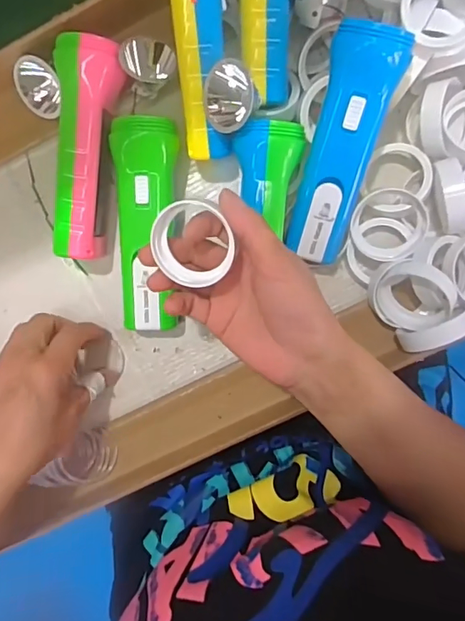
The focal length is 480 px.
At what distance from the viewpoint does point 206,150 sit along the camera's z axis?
351 millimetres

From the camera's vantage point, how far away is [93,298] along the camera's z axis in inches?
16.09

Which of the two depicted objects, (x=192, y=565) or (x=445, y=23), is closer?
(x=192, y=565)

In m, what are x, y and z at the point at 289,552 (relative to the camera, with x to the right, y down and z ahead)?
(0.032, 0.135, 0.269)

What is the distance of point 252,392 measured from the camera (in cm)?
39.4

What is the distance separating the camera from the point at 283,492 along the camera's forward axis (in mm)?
354

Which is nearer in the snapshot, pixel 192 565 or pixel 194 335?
pixel 192 565

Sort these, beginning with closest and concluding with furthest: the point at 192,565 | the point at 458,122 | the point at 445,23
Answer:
1. the point at 192,565
2. the point at 445,23
3. the point at 458,122

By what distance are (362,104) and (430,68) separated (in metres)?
0.07

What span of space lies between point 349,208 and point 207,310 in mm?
126

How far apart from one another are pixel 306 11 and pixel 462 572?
0.37 m

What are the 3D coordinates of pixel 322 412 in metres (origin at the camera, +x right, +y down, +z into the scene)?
(0.059, 0.067, 0.318)

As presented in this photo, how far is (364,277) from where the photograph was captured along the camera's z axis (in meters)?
0.38

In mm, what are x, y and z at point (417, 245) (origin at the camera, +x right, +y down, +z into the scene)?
(137, -48, 357)

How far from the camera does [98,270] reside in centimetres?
40.6

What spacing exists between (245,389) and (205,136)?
197 mm

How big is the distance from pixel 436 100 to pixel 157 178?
20.3 cm

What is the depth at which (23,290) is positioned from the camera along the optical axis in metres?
0.41

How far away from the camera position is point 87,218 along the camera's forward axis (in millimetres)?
362

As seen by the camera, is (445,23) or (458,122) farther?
(458,122)

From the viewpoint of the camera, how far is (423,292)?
0.35m

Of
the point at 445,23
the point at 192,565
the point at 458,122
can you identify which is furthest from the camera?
the point at 458,122

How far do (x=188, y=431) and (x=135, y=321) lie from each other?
0.10 meters
